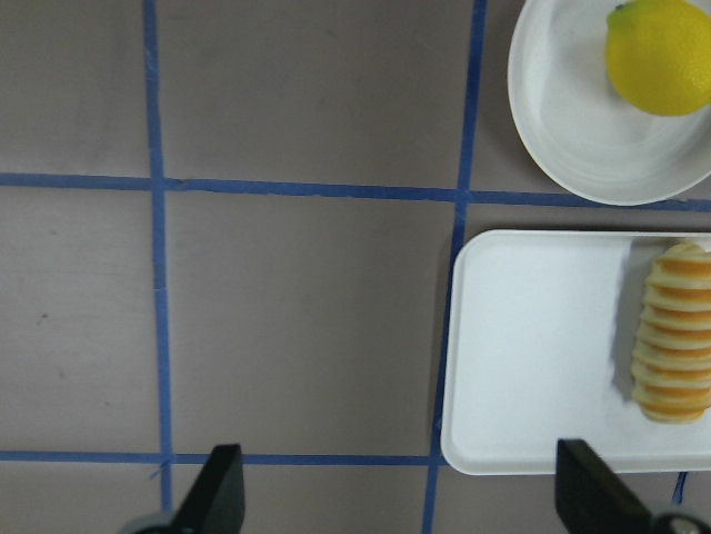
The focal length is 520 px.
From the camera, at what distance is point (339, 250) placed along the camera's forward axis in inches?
16.49

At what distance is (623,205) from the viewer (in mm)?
393

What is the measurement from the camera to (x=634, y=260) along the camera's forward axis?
1.420ft

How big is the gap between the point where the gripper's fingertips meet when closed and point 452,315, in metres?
0.28

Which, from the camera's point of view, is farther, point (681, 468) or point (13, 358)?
point (681, 468)

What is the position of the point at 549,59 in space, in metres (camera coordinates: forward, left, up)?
(0.388, -0.144, 0.156)

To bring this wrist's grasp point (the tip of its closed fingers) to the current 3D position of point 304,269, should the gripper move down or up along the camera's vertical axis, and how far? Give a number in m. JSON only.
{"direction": "up", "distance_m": 0.055}

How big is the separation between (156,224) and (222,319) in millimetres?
93

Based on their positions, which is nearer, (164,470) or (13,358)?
(13,358)

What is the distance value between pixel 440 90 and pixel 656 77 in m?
0.15

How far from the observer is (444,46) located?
38.6 cm

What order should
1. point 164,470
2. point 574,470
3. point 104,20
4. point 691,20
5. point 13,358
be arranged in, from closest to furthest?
point 574,470 < point 691,20 < point 104,20 < point 13,358 < point 164,470

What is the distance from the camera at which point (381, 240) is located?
419mm

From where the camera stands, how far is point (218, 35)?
375 millimetres

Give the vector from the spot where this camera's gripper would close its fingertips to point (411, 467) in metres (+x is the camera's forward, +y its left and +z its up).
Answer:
(0.310, -0.037, -0.125)

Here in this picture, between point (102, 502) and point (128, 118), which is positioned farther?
point (102, 502)

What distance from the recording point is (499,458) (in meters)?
0.47

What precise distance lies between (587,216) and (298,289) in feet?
0.80

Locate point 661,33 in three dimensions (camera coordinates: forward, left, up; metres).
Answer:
(0.337, -0.199, 0.153)

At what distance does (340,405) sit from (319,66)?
279 mm

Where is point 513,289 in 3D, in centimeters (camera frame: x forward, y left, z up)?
(43.3, -13.1, -1.9)

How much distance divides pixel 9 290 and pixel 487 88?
0.41 meters

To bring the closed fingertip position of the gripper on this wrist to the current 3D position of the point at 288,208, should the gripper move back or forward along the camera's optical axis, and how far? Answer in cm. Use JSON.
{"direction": "forward", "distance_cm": 24.8}

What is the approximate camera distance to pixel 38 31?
14.48 inches

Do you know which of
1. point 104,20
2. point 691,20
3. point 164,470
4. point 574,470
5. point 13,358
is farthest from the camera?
point 164,470

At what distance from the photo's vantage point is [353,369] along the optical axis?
0.45 meters

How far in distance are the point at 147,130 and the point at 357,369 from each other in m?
0.25
